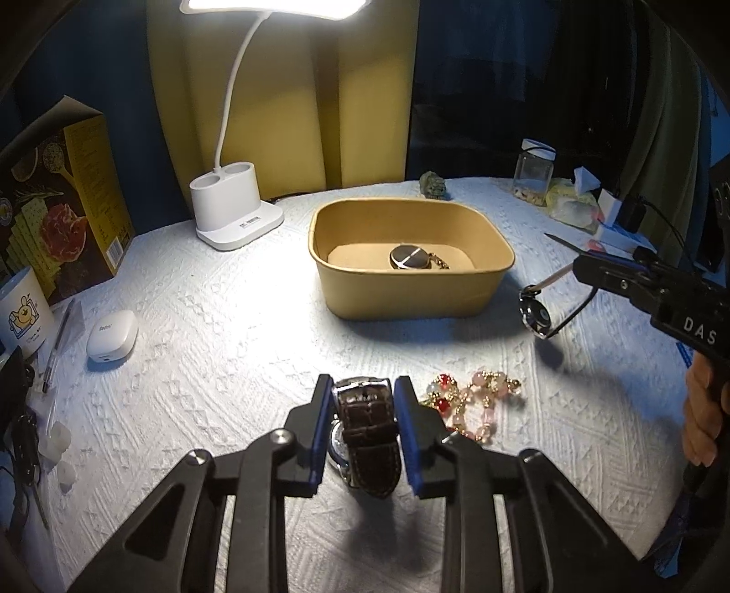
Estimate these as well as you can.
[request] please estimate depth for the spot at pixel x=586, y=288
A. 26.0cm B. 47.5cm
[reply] A
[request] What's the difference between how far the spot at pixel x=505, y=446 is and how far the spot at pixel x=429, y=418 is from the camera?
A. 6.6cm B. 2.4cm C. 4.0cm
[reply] A
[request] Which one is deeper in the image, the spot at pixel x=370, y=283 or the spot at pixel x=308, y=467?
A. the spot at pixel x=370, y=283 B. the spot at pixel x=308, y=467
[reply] A
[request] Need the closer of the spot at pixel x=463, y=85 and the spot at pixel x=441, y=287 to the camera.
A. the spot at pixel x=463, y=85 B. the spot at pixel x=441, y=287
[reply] B
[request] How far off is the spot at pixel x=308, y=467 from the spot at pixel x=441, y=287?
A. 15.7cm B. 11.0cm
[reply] A
